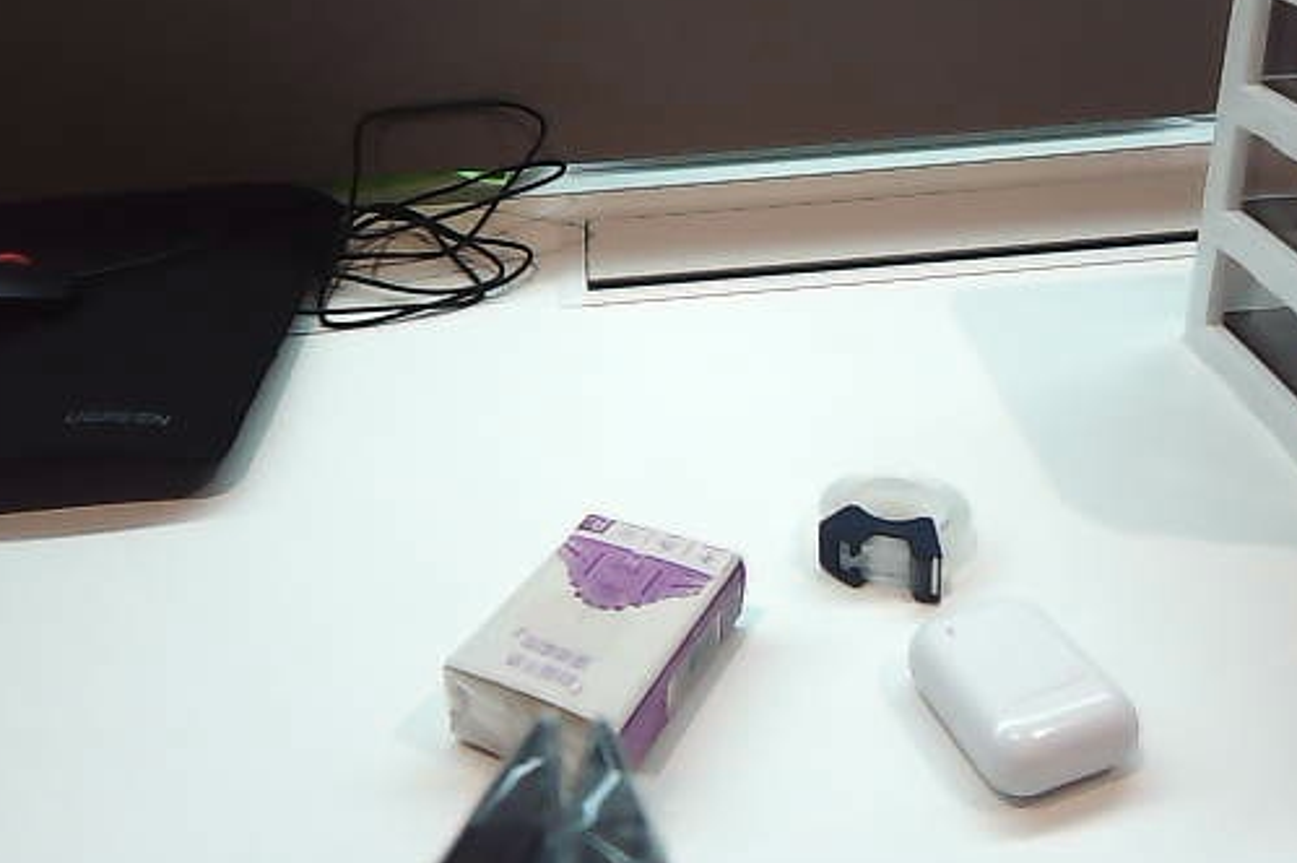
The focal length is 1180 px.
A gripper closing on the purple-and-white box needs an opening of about 5.6 centimetres.
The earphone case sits 29.7 centimetres from the camera.
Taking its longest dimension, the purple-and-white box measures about 8.0 centimetres.
